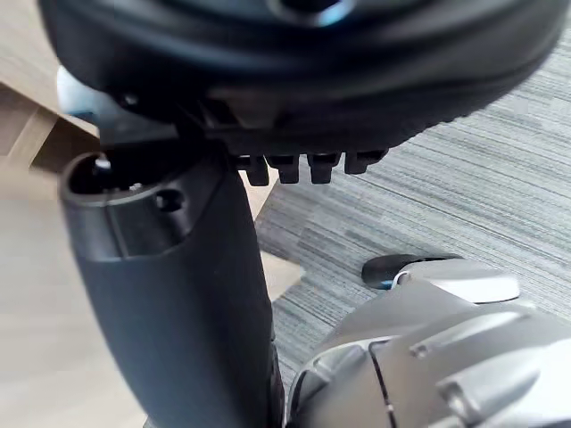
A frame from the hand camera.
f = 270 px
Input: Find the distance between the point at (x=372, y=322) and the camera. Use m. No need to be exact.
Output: 0.14 m
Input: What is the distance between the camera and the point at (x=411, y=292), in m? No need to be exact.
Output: 0.15 m
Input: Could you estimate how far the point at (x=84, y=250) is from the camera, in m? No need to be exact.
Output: 0.05 m
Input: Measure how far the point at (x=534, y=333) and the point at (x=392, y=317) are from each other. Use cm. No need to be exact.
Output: 5 cm
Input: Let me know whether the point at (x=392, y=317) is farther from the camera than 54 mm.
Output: Yes
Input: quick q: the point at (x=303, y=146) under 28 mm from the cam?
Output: No
